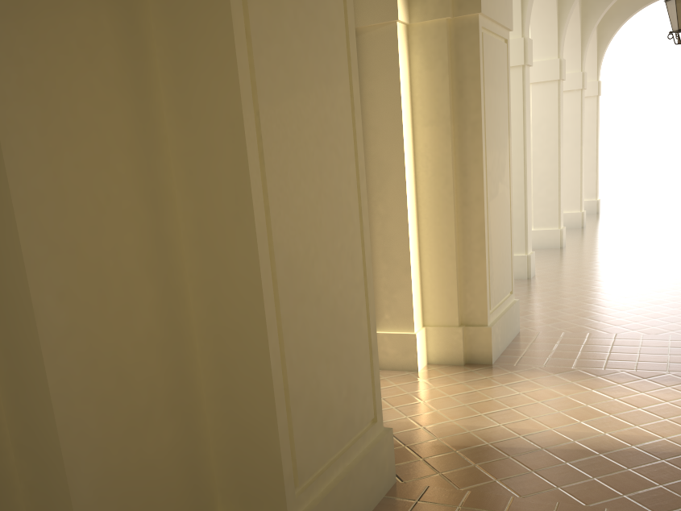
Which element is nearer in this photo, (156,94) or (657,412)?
(156,94)

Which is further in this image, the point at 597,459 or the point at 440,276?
the point at 440,276

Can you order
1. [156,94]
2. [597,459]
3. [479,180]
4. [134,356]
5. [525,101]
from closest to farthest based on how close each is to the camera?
[134,356] → [156,94] → [597,459] → [479,180] → [525,101]

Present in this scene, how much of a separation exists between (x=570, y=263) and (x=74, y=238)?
12.3 m

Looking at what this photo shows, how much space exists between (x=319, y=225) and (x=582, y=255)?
1176 centimetres

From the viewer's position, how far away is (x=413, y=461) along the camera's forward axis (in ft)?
17.5

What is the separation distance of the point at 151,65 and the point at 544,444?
3968 millimetres

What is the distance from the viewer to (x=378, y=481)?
469cm

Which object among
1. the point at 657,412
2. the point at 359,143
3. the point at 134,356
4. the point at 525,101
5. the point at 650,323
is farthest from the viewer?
the point at 525,101

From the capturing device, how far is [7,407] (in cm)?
297

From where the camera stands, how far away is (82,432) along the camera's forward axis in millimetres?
2981

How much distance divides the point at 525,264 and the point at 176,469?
9.99 metres

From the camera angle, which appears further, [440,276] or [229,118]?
[440,276]

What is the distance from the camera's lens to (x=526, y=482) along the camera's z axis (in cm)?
483

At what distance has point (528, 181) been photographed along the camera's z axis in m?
12.5

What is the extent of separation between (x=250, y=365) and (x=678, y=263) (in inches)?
446

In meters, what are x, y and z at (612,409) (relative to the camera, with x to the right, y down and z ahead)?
(2.38, 1.34, 6.07)

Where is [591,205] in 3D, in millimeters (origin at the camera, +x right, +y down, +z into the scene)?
(7974, -1538, 22950)

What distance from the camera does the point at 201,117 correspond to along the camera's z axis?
3500 millimetres

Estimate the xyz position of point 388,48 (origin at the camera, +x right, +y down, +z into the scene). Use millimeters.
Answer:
(468, -2020, 7321)

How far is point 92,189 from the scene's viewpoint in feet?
10.2

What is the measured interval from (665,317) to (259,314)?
7.22m

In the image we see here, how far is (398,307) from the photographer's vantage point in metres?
7.68
